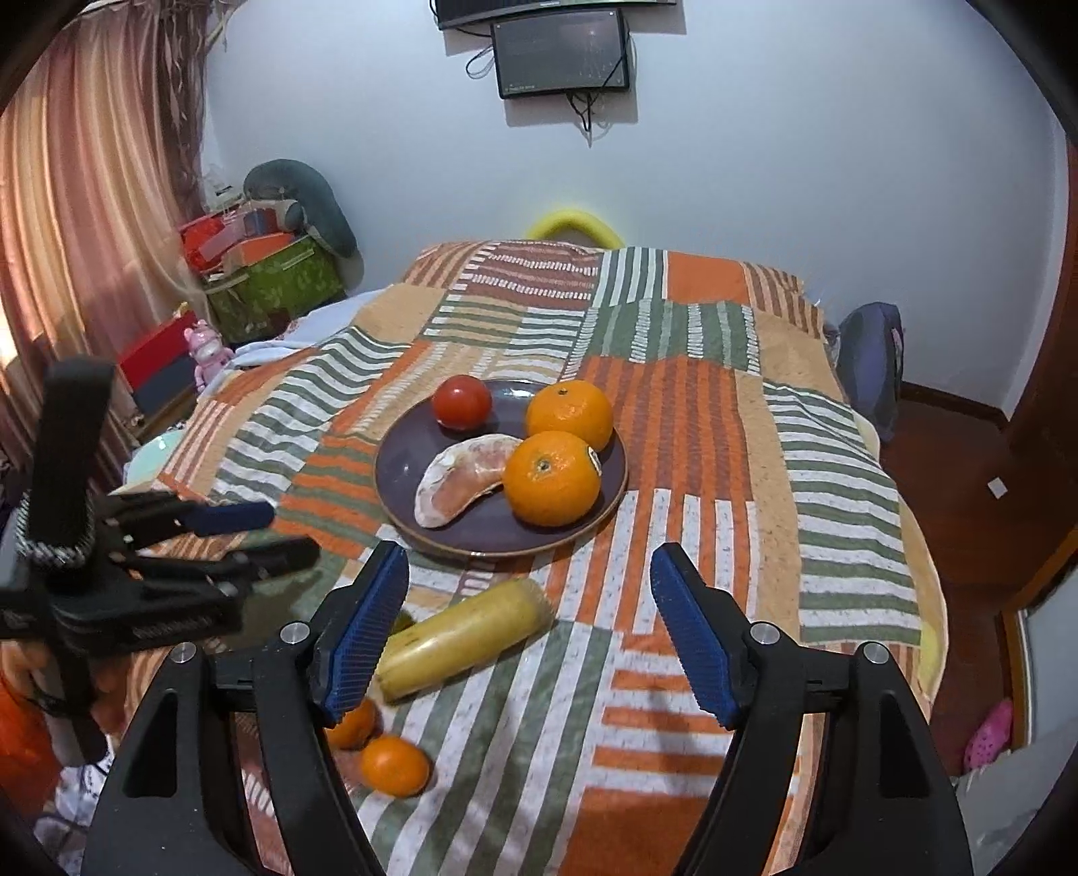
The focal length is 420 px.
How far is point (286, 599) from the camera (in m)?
0.245
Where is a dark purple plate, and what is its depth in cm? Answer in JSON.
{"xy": [403, 472], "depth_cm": 31.8}
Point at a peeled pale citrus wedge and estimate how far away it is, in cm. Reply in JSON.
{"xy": [462, 478], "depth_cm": 29.5}
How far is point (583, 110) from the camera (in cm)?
95.4
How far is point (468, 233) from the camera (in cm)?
135.6
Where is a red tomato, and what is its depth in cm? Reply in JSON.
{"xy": [462, 402], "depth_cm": 33.6}
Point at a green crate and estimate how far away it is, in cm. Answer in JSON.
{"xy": [269, 284], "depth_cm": 123.1}
